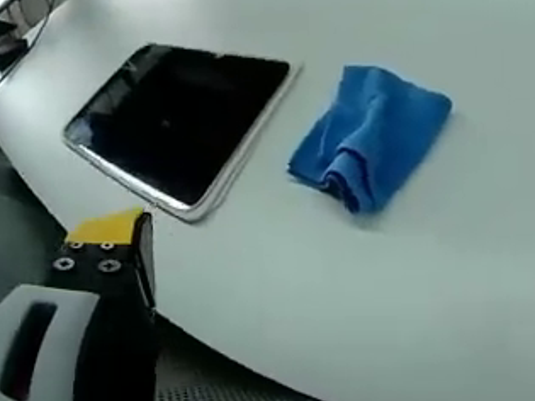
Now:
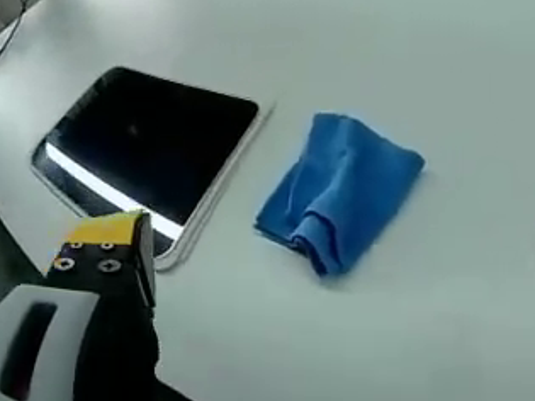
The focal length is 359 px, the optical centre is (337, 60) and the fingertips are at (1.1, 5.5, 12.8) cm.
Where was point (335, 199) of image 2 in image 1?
[367, 135]
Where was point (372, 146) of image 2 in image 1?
[401, 93]
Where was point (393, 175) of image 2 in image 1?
[422, 117]
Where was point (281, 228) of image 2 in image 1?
[313, 171]
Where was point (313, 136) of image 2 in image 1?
[343, 85]
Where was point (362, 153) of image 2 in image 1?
[391, 97]
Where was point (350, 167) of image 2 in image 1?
[380, 110]
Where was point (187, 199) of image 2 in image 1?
[218, 157]
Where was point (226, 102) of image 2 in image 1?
[257, 65]
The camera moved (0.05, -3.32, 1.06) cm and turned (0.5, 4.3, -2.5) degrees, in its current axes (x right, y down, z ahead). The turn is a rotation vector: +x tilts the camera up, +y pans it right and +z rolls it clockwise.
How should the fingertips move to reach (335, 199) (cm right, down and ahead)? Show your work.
Match in image 1: (367, 135)
Lens distortion: too large to triangulate
Depth by eye ≈ 19.7 cm
Right of the camera ≈ -0.1 cm
Down from the camera ≈ 8.1 cm
Offset = (right, down, depth) - fingertips = (-0.1, 8.1, 19.7) - (1.1, 5.5, 12.8) = (-1.2, 2.6, 6.9) cm
Would the fingertips close on that exact spot? no
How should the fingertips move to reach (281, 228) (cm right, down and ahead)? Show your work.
Match in image 1: (313, 171)
Lens distortion: too large to triangulate
Depth by eye ≈ 20.2 cm
Right of the camera ≈ -3.5 cm
Down from the camera ≈ 10.4 cm
Offset = (right, down, depth) - fingertips = (-3.5, 10.4, 20.2) - (1.1, 5.5, 12.8) = (-4.6, 4.9, 7.4) cm
Would the fingertips close on that exact spot? no
